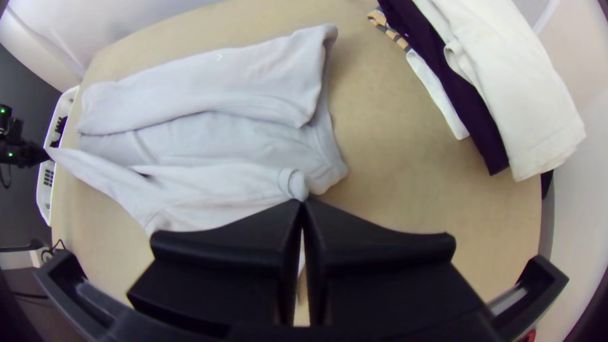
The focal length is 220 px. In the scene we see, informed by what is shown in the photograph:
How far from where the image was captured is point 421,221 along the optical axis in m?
0.202

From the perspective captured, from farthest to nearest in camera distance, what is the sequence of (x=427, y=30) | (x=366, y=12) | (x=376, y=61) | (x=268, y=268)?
1. (x=366, y=12)
2. (x=376, y=61)
3. (x=427, y=30)
4. (x=268, y=268)

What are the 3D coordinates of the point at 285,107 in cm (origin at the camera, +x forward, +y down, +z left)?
(23.7, -4.2, 2.1)

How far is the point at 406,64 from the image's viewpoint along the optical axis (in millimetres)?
262

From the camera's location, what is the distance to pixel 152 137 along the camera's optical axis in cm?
28.1

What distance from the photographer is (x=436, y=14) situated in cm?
18.9

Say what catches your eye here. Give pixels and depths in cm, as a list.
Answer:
- patterned cloth [387, 28]: 27.3 cm

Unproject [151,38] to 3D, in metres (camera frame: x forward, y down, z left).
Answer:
(0.385, -0.262, 0.376)

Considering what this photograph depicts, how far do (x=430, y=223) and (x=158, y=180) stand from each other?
33.8 cm

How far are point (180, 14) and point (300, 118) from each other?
1.449 ft

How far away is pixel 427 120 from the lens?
23.5cm

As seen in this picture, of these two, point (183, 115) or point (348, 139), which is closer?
point (348, 139)

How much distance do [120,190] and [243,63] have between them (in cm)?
27.0

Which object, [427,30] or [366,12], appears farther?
[366,12]

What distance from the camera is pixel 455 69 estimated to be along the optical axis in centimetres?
19.3

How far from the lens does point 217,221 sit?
8.62 inches

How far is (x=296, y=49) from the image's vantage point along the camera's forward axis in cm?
24.1

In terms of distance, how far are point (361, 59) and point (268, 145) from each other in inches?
6.64
